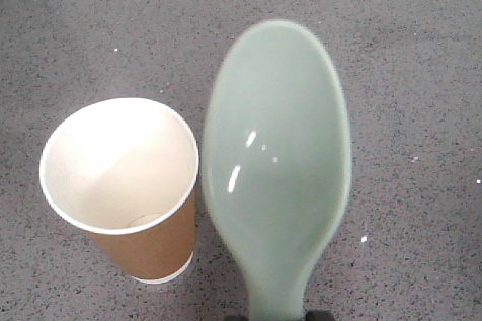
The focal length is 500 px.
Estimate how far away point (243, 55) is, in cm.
14.9
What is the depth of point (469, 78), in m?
0.49
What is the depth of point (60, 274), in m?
0.38
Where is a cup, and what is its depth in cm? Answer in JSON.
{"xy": [124, 186], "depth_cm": 34.8}
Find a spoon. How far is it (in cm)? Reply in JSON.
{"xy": [276, 182], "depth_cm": 14.2}
